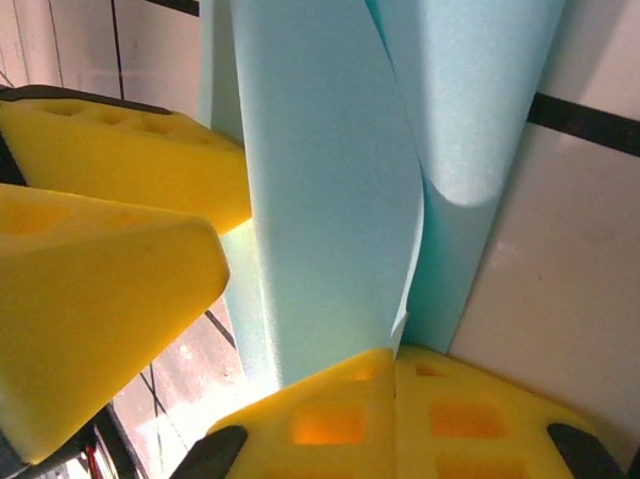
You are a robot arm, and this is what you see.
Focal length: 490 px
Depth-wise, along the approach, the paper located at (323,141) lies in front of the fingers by 1.4 centimetres.
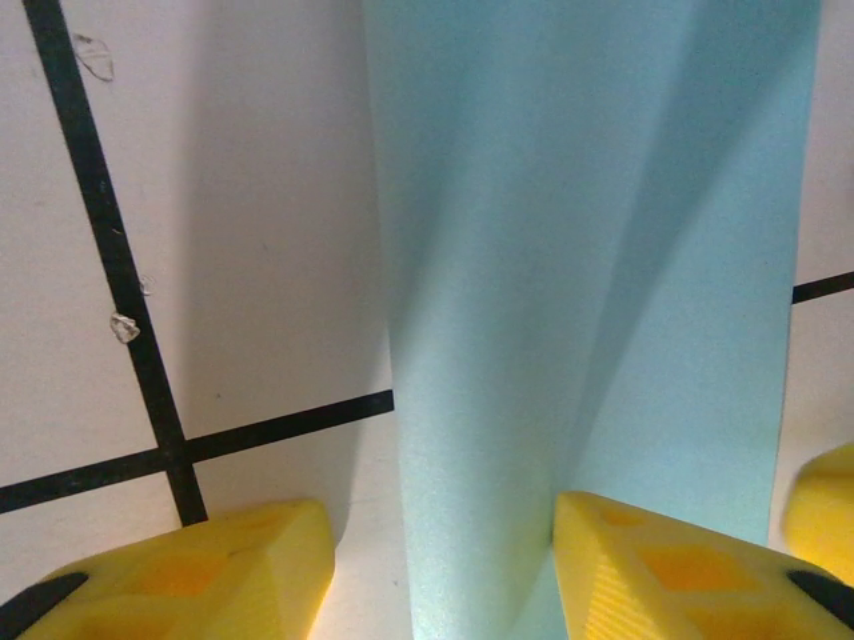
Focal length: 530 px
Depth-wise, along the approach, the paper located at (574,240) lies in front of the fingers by 2.2 centimetres.
